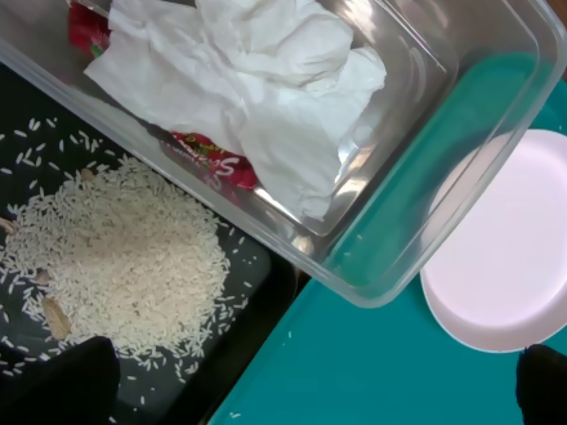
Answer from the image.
<question>From the camera, how far is the red wrapper located at (209, 153) in millimeters?</question>
<answer>The camera is 256 millimeters from the red wrapper located at (209, 153).</answer>
<question>From the camera, how far is the spot at pixel (99, 229) in millimeters?</question>
<answer>The camera is 279 millimeters from the spot at pixel (99, 229).</answer>
<question>From the camera, how far is the spot at pixel (40, 103) in millimeters?</question>
<answer>The camera is 261 millimeters from the spot at pixel (40, 103).</answer>
<question>From the camera, how far is the spot at pixel (226, 321) in millimeters?</question>
<answer>The camera is 309 millimeters from the spot at pixel (226, 321).</answer>
<question>From the camera, how far is the spot at pixel (271, 220) in millimeters?</question>
<answer>The camera is 281 millimeters from the spot at pixel (271, 220).</answer>
